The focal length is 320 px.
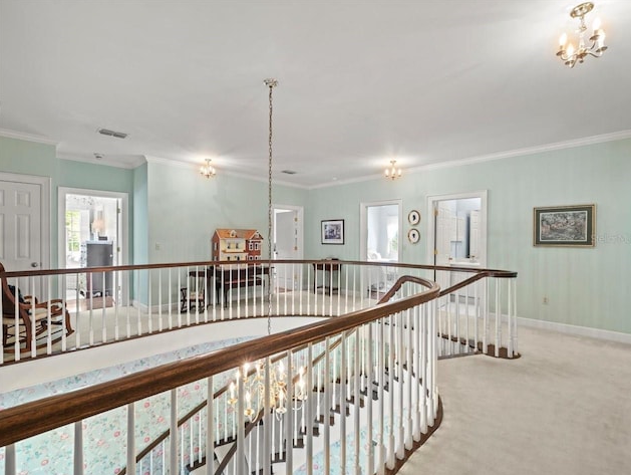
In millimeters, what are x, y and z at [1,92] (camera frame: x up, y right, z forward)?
(1428, -3104, 3162)

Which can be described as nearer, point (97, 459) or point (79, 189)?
point (97, 459)

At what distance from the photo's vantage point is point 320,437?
3.79 m

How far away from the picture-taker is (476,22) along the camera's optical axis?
6.82ft

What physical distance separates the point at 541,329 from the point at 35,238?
7.44 m

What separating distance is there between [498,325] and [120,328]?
15.4 feet

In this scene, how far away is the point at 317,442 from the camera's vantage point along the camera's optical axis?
12.2 ft

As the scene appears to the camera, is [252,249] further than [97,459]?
Yes

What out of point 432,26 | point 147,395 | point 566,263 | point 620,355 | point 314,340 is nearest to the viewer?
point 147,395

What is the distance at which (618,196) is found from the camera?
4146mm

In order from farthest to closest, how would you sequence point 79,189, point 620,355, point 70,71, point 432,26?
point 79,189 > point 620,355 > point 70,71 > point 432,26

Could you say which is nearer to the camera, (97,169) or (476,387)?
(476,387)

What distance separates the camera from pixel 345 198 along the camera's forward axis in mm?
7507

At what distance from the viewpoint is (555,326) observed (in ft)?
15.0

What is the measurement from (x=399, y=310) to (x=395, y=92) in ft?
7.32

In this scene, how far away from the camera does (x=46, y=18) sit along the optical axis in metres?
2.10

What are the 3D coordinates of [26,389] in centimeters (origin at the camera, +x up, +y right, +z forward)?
(-161, -306, 338)

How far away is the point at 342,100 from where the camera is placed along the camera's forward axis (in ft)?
10.7

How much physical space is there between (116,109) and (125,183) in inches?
120

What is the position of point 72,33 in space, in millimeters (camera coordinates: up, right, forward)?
(1429, -1703, 2243)

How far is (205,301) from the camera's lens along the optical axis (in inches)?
184

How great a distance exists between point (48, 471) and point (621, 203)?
758cm

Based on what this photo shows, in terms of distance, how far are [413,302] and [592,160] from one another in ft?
14.0
